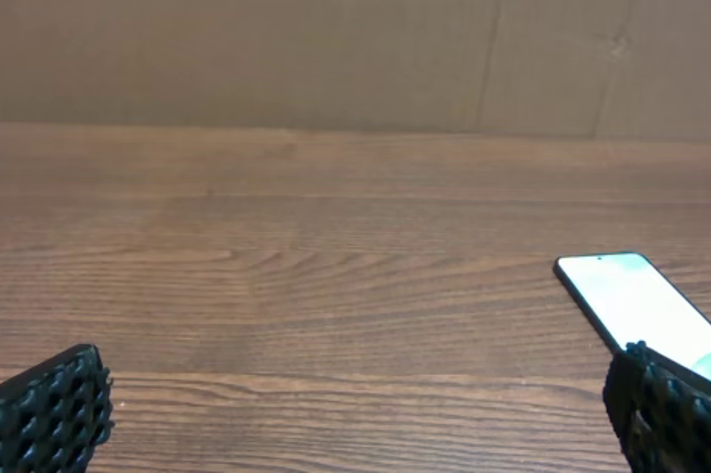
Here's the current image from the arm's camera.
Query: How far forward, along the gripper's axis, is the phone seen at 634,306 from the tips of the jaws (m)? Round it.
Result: 0.20m
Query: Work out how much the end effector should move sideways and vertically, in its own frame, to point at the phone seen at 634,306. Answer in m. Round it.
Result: Right 0.20m, then down 0.15m
